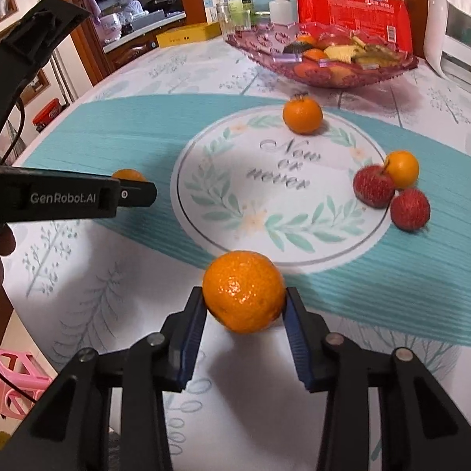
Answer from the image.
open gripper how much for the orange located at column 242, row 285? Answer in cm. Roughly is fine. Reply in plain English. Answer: Side to side, the width of the orange located at column 242, row 285 is about 4 cm.
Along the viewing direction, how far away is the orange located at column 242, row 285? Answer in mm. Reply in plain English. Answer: Measured from the camera, the orange located at column 242, row 285 is 100 mm away.
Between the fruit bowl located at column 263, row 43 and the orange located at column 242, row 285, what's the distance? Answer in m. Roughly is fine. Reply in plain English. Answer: The straight-line distance between the fruit bowl located at column 263, row 43 and the orange located at column 242, row 285 is 0.40 m.
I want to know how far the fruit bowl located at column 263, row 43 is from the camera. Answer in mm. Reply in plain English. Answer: The distance from the camera to the fruit bowl located at column 263, row 43 is 314 mm.
